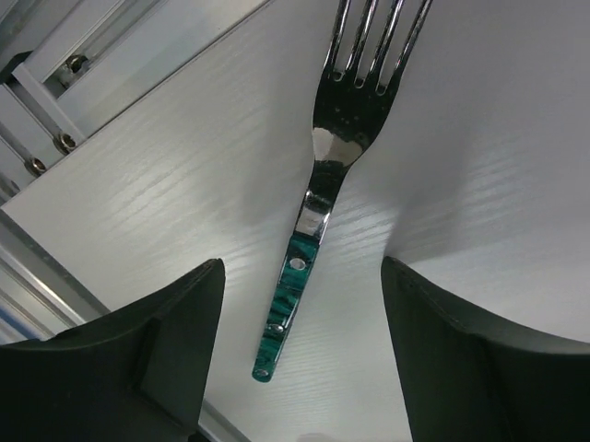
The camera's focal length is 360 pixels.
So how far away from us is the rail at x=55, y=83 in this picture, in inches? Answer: ~5.8 inches
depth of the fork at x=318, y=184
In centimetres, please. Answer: ~12.8 centimetres
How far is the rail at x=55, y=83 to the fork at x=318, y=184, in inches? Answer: ~4.7 inches
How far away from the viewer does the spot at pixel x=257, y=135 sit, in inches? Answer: ~5.1 inches
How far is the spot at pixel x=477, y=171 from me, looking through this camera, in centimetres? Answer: ~11.8 centimetres
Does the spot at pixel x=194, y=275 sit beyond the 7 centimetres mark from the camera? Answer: yes
